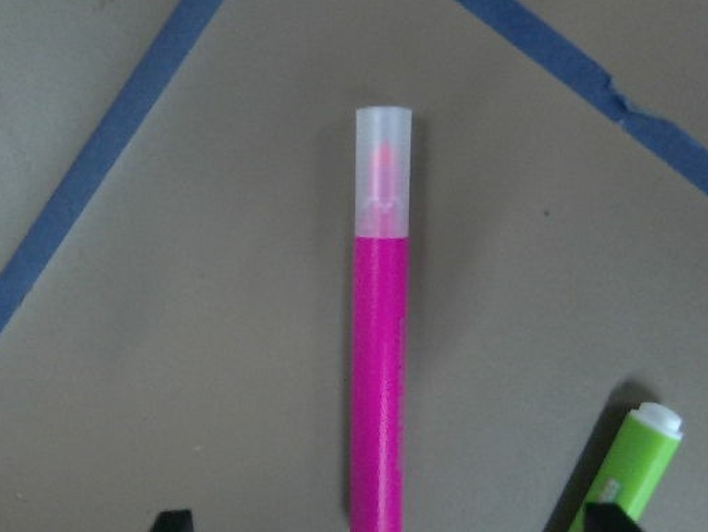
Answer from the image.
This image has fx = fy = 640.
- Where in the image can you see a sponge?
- I don't see any sponge in this image.
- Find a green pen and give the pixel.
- <635, 465>
